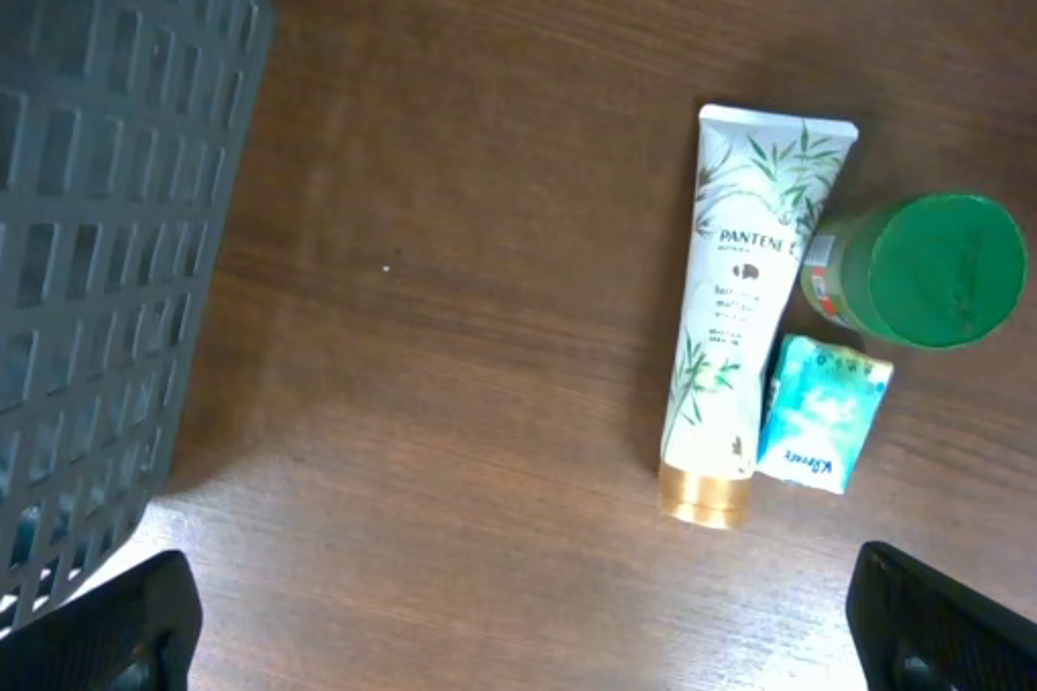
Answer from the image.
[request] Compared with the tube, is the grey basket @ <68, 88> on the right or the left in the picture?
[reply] left
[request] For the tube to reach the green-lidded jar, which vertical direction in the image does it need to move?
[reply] down
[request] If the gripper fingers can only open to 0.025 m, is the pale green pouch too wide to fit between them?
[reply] yep
